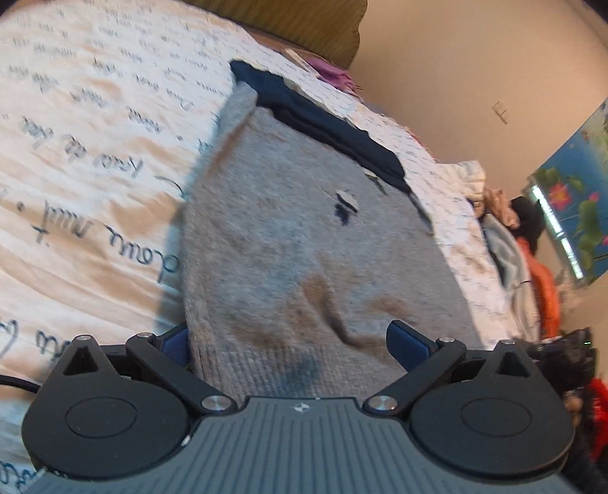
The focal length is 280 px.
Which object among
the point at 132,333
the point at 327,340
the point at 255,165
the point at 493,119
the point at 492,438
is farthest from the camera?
the point at 493,119

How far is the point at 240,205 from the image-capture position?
0.206 metres

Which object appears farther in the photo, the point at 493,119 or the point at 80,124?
the point at 493,119

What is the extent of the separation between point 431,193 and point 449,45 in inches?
74.37

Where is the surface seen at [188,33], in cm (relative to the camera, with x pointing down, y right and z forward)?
(-42.0, -21.0, 38.1)

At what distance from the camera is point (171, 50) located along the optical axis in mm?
302

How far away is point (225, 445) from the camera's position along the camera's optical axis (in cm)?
4.6

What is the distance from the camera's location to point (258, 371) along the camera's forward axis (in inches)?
5.54

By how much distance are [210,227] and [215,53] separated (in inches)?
16.08

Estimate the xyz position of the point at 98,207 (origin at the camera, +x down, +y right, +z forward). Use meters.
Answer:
(-0.028, -0.116, 0.132)

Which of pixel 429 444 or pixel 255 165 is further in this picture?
pixel 255 165

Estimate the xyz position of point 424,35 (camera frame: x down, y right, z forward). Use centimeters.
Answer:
(-175.0, 99.0, 156.9)

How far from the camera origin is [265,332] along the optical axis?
0.154 meters

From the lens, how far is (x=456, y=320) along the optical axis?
1.118 ft

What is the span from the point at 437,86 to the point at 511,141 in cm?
72.8

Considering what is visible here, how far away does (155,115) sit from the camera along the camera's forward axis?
8.17 inches

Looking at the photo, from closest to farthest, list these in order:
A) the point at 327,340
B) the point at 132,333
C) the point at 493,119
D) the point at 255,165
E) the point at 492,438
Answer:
the point at 492,438 < the point at 132,333 < the point at 327,340 < the point at 255,165 < the point at 493,119

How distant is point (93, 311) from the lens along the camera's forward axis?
0.350ft

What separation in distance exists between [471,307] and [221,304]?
43.2 cm

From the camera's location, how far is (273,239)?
8.03 inches

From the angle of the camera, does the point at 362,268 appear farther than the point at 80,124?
Yes

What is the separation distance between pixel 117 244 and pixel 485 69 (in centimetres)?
249.2
